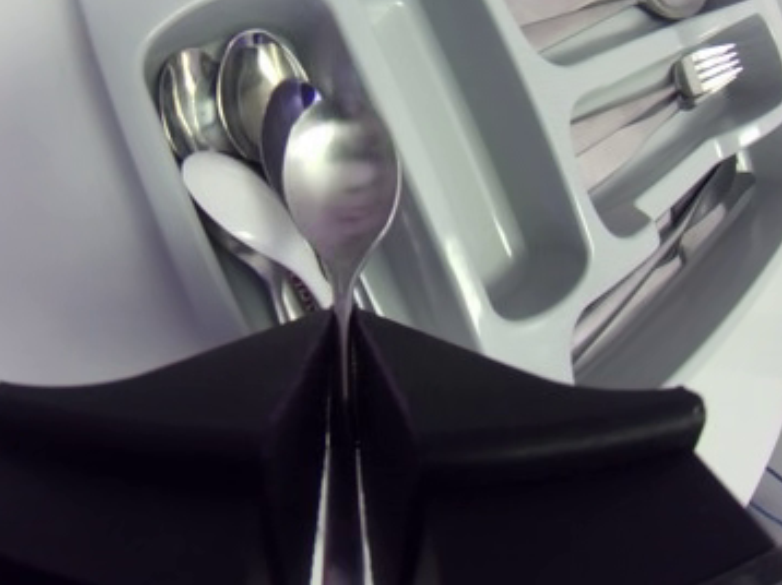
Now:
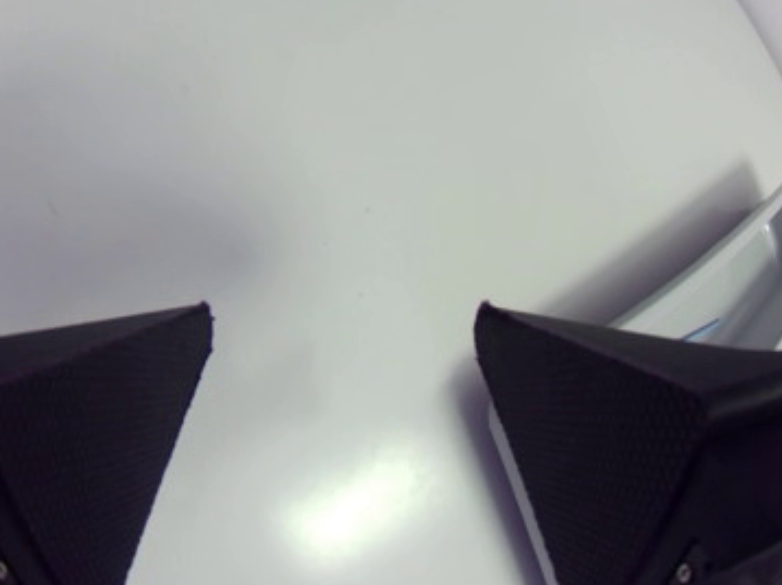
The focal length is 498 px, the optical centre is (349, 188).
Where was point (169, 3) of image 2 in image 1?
out of view
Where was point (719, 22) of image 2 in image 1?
out of view
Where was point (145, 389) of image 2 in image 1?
on the gripper
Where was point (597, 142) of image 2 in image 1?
out of view
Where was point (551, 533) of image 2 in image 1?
on the gripper
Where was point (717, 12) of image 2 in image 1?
out of view
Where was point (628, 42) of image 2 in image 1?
out of view
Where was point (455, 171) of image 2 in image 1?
out of view
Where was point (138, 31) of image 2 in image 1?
out of view
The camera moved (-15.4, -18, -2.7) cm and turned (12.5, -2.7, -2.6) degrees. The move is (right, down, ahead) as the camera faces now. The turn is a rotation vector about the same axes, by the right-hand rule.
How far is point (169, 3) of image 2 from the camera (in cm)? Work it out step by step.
In image 1: out of view, so can't triangulate
Estimated depth ≈ 22.5 cm
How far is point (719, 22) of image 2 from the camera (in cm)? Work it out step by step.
In image 1: out of view, so can't triangulate
Estimated depth ≈ 41.4 cm
